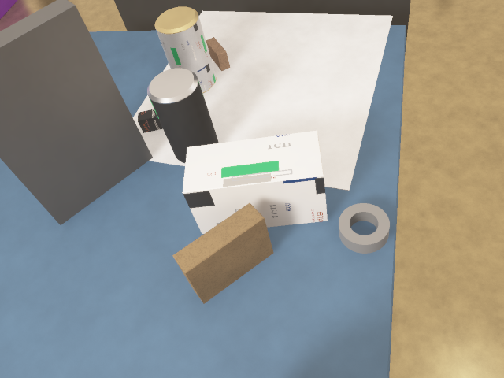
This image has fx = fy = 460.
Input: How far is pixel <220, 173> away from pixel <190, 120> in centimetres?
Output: Roughly 10.9 cm
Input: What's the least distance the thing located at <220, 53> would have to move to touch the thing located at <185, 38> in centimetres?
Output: Roughly 1.3 cm
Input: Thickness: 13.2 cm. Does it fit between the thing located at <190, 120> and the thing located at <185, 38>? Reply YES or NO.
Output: NO
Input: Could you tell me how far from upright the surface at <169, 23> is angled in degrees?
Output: Roughly 90°
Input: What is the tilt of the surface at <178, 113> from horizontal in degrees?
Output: Roughly 90°
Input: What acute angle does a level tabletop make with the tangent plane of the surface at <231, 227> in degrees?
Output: Roughly 0°
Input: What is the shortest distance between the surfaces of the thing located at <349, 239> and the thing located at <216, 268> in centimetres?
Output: Roughly 8.0 cm
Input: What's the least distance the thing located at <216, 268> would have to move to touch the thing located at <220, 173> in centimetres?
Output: Roughly 1.4 cm
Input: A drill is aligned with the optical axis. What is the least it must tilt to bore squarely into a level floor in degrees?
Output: Roughly 39°
